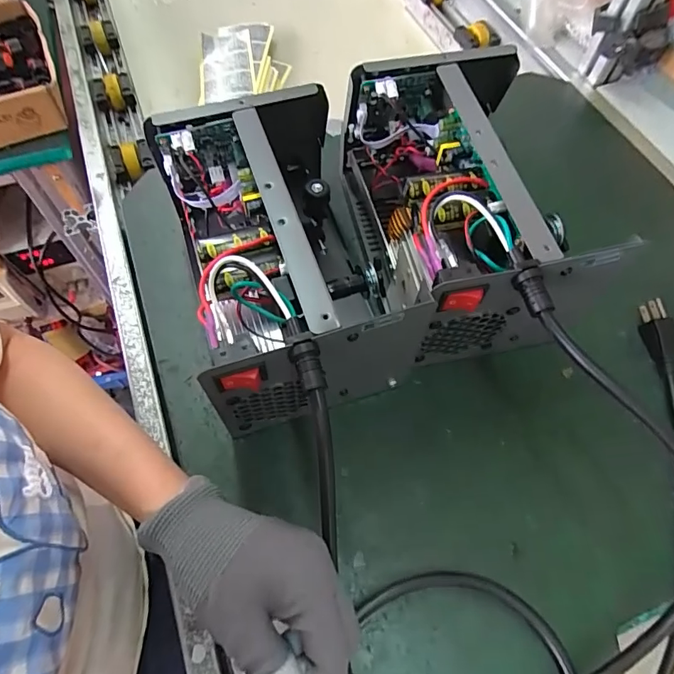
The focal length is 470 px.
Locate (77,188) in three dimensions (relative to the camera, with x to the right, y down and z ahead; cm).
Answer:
(-38.3, -21.9, 67.3)

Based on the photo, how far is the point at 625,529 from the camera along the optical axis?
14.99 inches

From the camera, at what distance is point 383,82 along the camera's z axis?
1.331 ft

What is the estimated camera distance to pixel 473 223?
0.342m

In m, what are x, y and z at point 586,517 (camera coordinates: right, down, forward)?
(0.195, 0.141, 0.385)

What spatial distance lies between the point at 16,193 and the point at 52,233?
2.97 inches

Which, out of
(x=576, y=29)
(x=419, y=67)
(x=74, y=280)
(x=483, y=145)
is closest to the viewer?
(x=483, y=145)

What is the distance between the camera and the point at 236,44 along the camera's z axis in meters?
0.750

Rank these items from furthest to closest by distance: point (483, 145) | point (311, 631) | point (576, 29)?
point (576, 29), point (483, 145), point (311, 631)

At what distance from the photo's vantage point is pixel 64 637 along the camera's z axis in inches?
10.23

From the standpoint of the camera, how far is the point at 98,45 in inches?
28.10

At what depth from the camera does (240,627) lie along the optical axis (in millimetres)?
235

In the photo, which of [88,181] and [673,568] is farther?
[88,181]

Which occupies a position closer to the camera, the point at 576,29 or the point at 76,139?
the point at 76,139

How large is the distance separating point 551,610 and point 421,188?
0.327 m

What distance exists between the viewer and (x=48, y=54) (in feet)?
1.953

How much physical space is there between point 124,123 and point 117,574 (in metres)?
0.595

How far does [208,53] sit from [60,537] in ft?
2.563

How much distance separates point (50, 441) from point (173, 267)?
0.226 m

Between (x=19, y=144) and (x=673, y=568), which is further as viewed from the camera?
(x=19, y=144)

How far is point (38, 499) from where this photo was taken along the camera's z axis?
0.253 m

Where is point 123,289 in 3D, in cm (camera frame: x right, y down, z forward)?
(-21.7, -4.8, 46.7)

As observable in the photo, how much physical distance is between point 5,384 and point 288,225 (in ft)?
0.723
